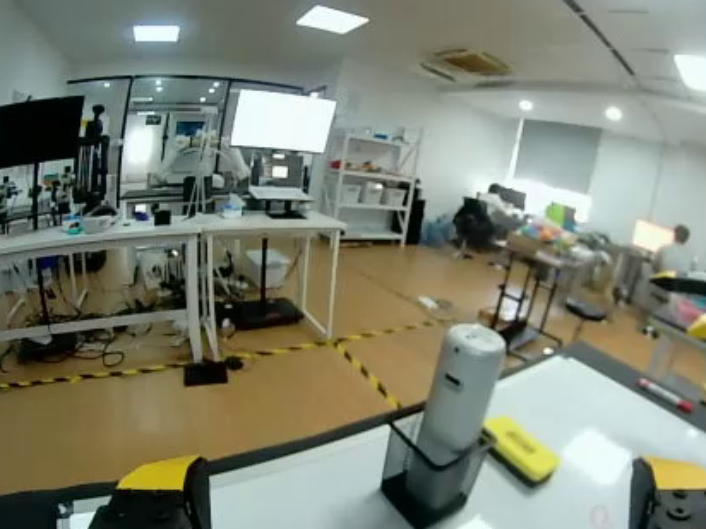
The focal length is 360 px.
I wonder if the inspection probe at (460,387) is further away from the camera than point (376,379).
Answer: No.
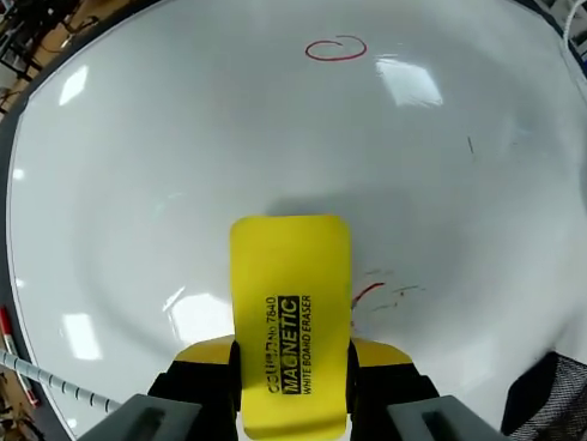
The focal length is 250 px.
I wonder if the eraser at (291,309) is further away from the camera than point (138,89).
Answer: No.
